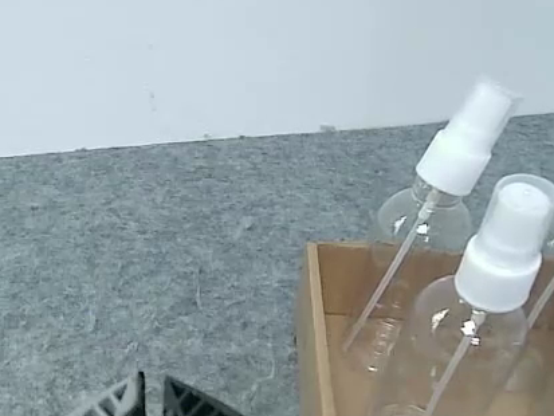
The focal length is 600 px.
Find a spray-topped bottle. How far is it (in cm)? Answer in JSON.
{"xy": [459, 161], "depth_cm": 27.3}
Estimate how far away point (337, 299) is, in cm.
38.5
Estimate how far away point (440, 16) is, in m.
0.507
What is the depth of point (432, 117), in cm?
56.4
